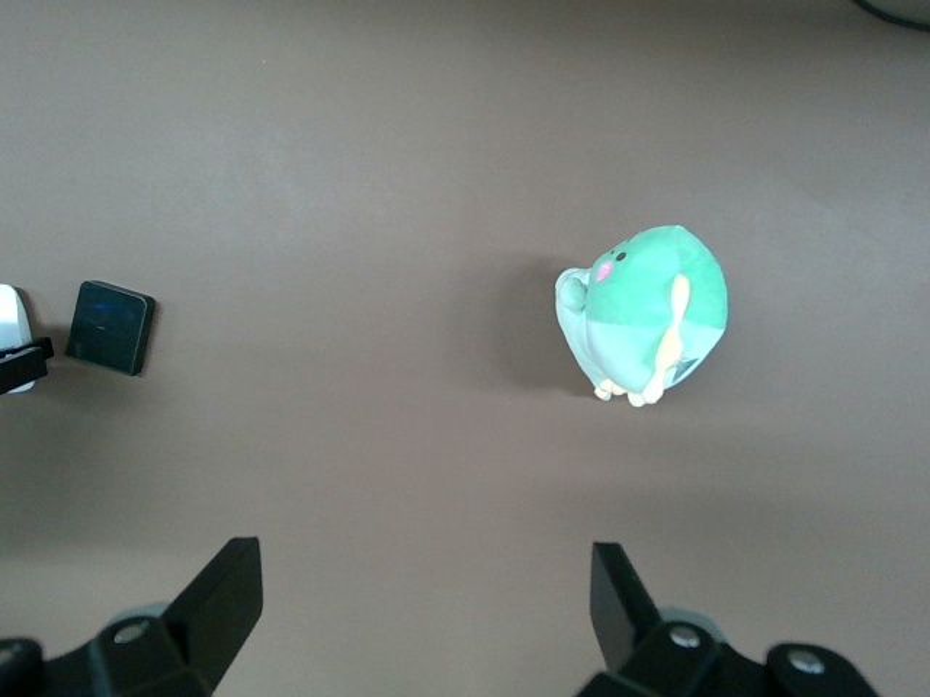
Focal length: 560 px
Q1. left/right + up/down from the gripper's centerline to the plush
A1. 13.5 cm to the right, then 5.7 cm up.

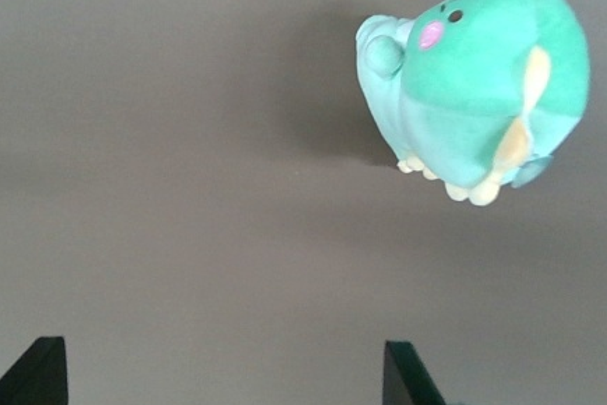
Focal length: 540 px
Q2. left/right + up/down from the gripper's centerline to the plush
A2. 12.5 cm to the right, then 8.3 cm up.

